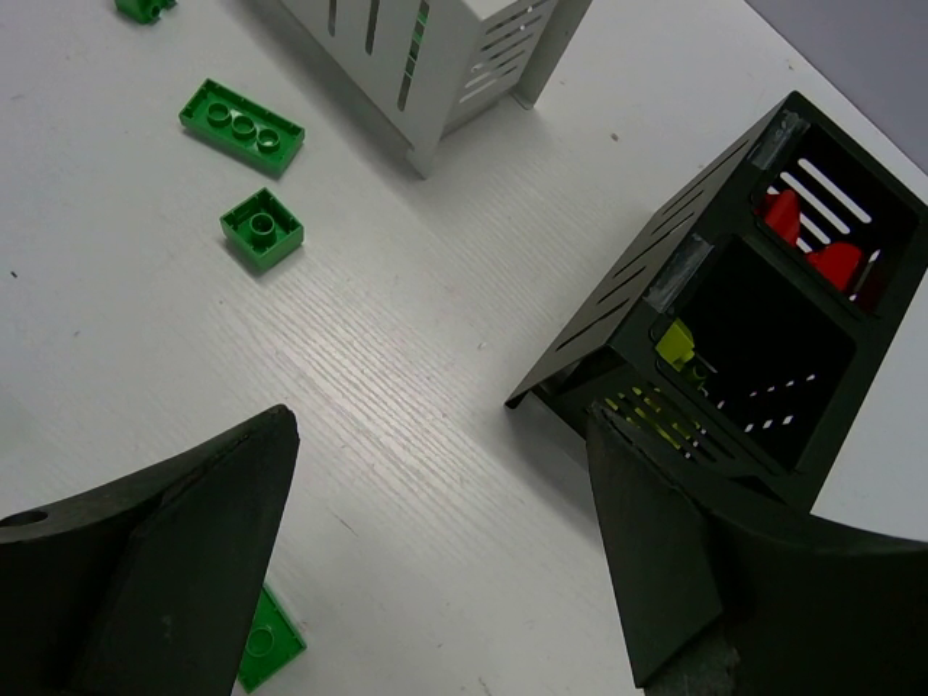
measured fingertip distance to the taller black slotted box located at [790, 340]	208 mm
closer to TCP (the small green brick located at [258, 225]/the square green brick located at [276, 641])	the square green brick
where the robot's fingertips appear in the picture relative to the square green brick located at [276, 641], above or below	above
